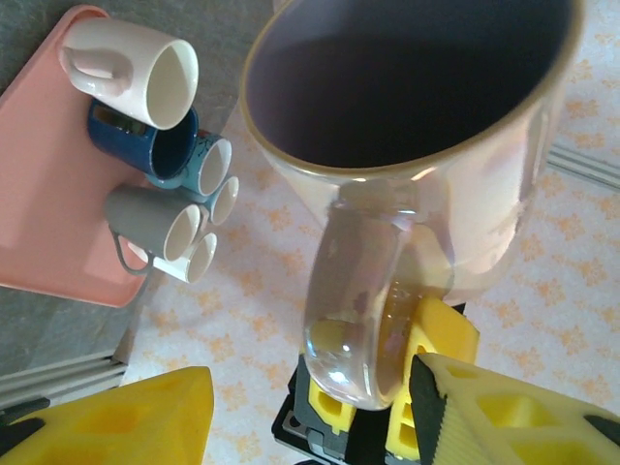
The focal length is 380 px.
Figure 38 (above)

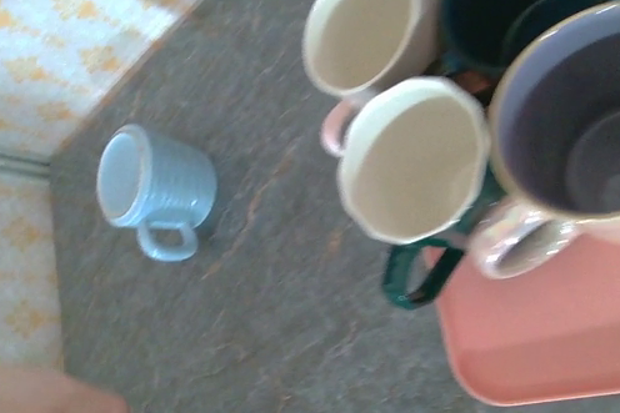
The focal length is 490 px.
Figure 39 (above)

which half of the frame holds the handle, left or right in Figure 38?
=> Left.
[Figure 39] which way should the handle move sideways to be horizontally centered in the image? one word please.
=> Left.
